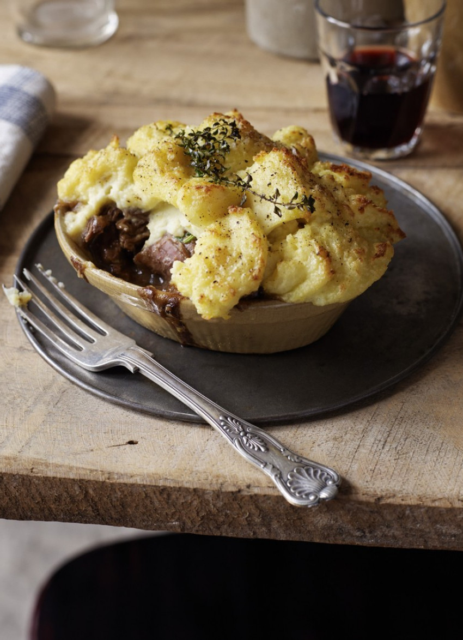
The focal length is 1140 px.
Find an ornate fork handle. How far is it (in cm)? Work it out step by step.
Location: (246, 437)
Endpoints: (125, 350), (333, 496)
Size in the image = √((333 - 125)² + (496 - 350)²) = 254 px
Real size ≈ 11.1 cm
Distance from the camera = focal length · real size / size in the image = 1140 · 11.1 / 254 = 49.8 cm
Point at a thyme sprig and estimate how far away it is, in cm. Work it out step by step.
Location: (215, 168)
Endpoints: (168, 129), (312, 212)
Size in the image = √((312 - 168)² + (212 - 129)²) = 166 px
Real size ≈ 8.0 cm
Distance from the camera = focal length · real size / size in the image = 1140 · 8.0 / 166 = 54.9 cm
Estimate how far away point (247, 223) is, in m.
0.516
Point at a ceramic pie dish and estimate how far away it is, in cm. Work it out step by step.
Location: (224, 231)
Endpoints: (55, 209), (393, 254)
Size in the image = √((393 - 55)² + (254 - 209)²) = 341 px
Real size ≈ 16.0 cm
Distance from the camera = focal length · real size / size in the image = 1140 · 16.0 / 341 = 53.5 cm
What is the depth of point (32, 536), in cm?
90.8
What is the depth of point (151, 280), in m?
0.556
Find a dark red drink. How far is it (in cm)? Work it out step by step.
Location: (378, 96)
Endpoints: (342, 139), (411, 57)
Size in the image = √((411 - 342)² + (139 - 57)²) = 107 px
Real size ≈ 6.5 cm
Distance from the camera = focal length · real size / size in the image = 1140 · 6.5 / 107 = 69.3 cm
